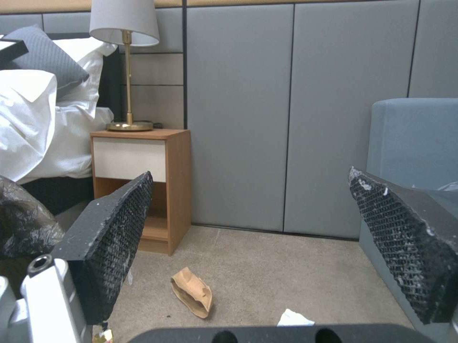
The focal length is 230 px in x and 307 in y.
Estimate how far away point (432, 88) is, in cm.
103.8
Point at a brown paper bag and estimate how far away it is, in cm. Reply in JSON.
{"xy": [190, 288], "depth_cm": 82.5}
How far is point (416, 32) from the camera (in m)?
1.021
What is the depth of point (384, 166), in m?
0.945
